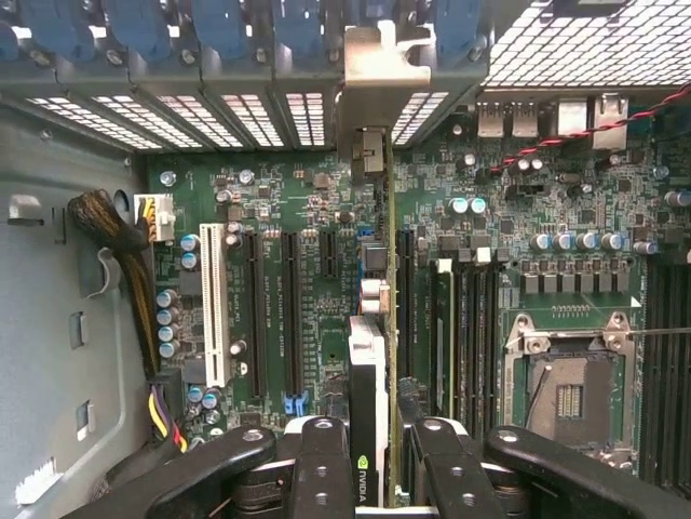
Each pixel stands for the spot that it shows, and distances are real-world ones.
the point at (226, 193) to the point at (554, 120) straight line - 170 millimetres
lens-to-green motherboard at (271, 205) distance - 230 millimetres
larger camera distance the point at (429, 167) or the gpu at (367, 368) - the point at (429, 167)
